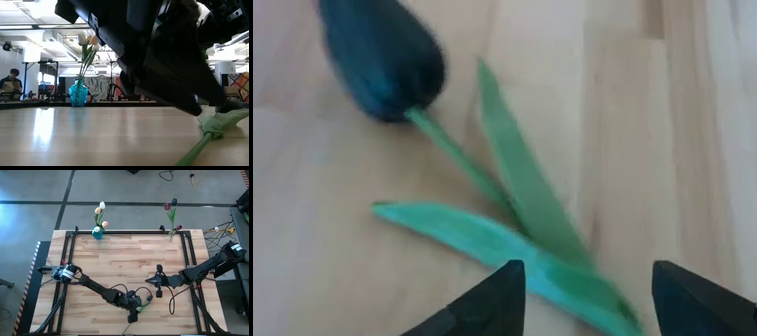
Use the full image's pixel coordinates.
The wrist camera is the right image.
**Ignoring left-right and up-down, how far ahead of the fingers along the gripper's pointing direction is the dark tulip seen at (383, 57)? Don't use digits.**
four centimetres

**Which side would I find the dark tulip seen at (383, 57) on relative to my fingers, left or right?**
left

